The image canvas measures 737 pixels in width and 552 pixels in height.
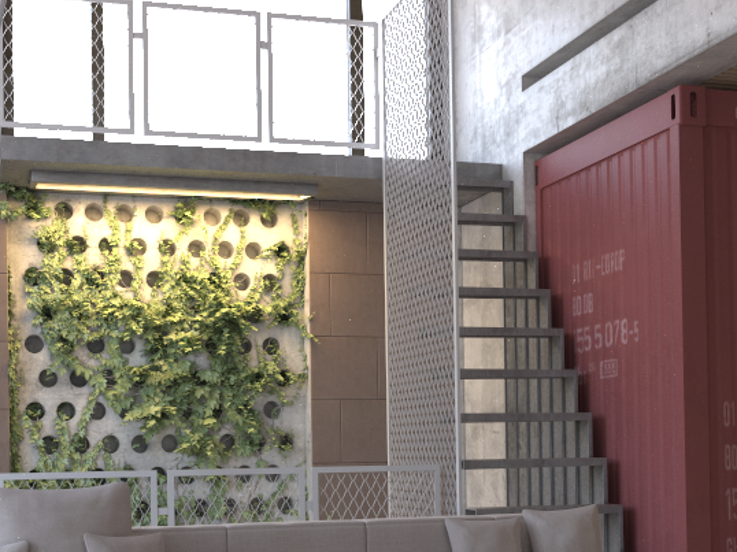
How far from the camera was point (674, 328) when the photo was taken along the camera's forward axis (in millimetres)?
7090

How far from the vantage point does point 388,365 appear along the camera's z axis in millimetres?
8631

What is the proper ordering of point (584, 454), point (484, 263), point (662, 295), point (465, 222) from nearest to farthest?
point (662, 295) → point (584, 454) → point (465, 222) → point (484, 263)

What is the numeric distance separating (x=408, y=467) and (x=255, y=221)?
299cm

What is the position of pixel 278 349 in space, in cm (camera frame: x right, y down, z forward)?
(-72, 59, 958)

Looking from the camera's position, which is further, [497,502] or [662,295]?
[497,502]

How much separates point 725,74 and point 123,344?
485cm

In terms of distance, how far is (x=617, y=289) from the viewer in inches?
307

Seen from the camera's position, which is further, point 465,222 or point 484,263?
point 484,263

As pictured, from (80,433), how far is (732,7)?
17.8 feet

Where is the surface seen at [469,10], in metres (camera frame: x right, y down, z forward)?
(0.81, -2.11, 10.06)

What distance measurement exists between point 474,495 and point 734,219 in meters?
3.38

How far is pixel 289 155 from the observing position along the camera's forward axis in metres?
8.79

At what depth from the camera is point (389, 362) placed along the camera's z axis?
864 centimetres

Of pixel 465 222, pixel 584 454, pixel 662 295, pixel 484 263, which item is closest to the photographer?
pixel 662 295

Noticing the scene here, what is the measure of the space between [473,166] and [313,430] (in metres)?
2.37

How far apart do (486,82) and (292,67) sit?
158 cm

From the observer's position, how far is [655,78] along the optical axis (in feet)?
23.9

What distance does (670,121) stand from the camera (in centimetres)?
726

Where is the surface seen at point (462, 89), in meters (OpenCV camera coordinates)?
(0.76, -1.50, 10.13)

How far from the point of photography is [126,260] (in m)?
9.31

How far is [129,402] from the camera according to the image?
358 inches

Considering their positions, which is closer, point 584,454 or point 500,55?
point 584,454
